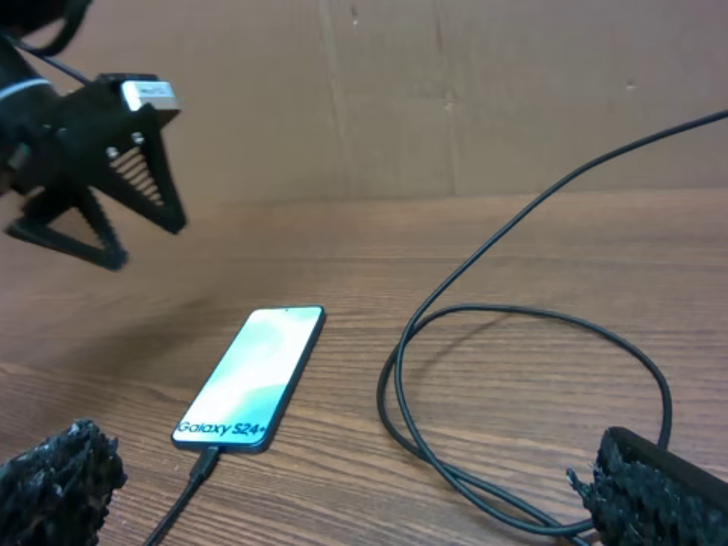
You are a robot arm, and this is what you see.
I'd like to know which is nearer the camera: the spot at pixel (715, 210) or the spot at pixel (590, 304).
a. the spot at pixel (590, 304)
b. the spot at pixel (715, 210)
Answer: a.
What is the depth value of the spot at pixel (722, 85)?
a. 0.483 m
b. 0.835 m
Answer: a.
How far away from the viewer does the spot at pixel (478, 323) sit?
a. 0.402 m
b. 0.216 m
Answer: a.
